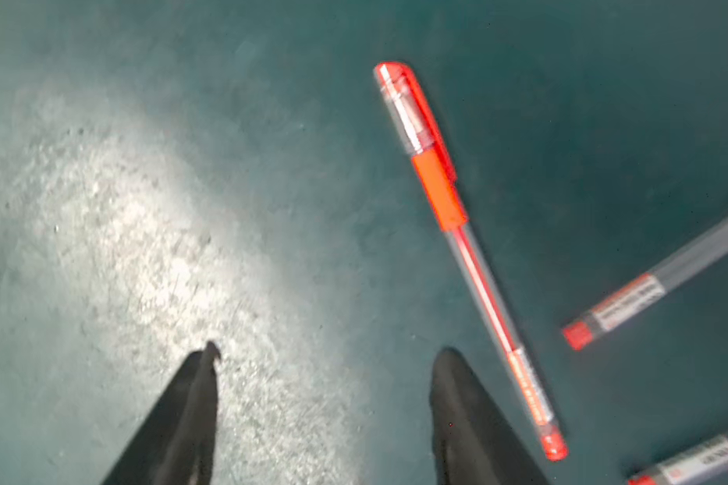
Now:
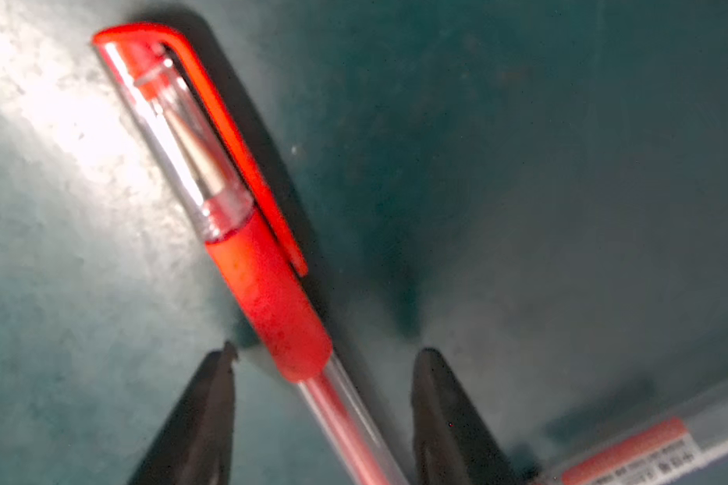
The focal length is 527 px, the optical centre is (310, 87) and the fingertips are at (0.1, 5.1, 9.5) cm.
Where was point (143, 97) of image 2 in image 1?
[394, 90]
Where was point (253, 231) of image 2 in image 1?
[431, 153]
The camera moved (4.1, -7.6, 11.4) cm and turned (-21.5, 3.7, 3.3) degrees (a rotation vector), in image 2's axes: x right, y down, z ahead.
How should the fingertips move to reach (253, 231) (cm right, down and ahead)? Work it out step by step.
Same point in image 1: (431, 153)
Lens distortion: small
With the camera's turn undone = (431, 153) rotated by (21.5, -3.7, -3.3) degrees = (396, -54)
Disparity in y = -54 − 231 = -285 px
Pixels from centre = -54 − 87 = -141 px
Depth = (focal length × move down − pixels from centre × move ahead) ÷ disparity = (527 × (-7.6) − (-141) × 11.4) ÷ (-285) = (-4005.2 − (-1607.4)) ÷ (-285) = -2397.8 ÷ (-285) = 8.4 cm
Right of the camera = (x − centre x) × depth ÷ focal length = (253 − 310) × 8.4 ÷ 527 = -0.9 cm
Down from the camera = (y − centre y) × depth ÷ focal length = (231 − 87) × 8.4 ÷ 527 = 2.3 cm
From the fingertips = (right, down, depth) − fingertips = (-0.9, 2.3, 8.4) − (0.1, 5.1, 9.5) = (-1.0, -2.8, -1.1) cm
Between the fingers? no
